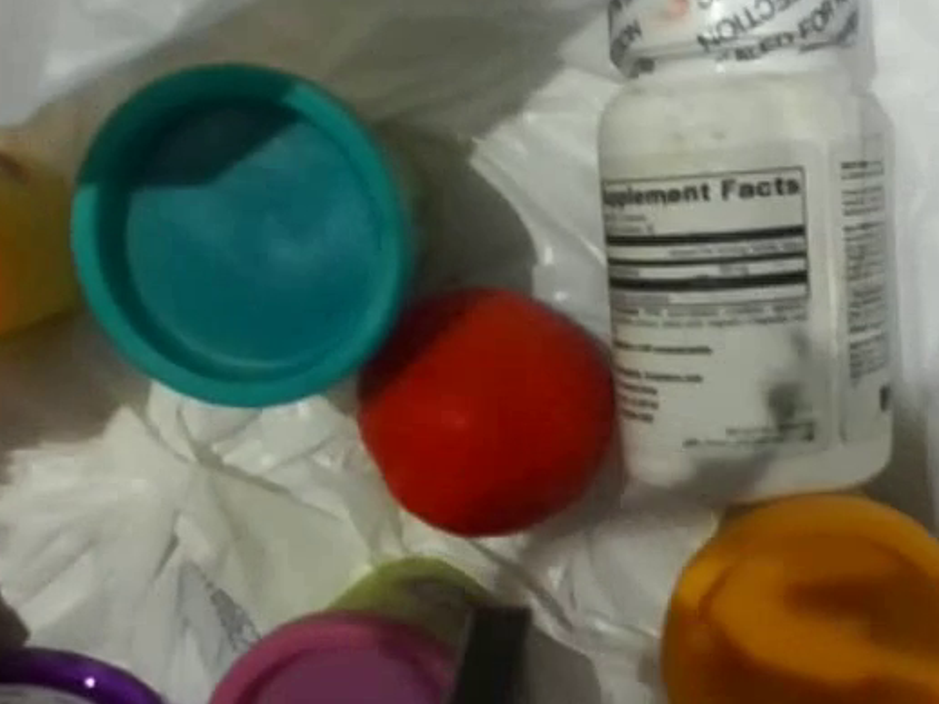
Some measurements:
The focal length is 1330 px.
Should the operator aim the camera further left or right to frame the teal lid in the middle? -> left
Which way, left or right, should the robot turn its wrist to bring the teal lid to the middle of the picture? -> left
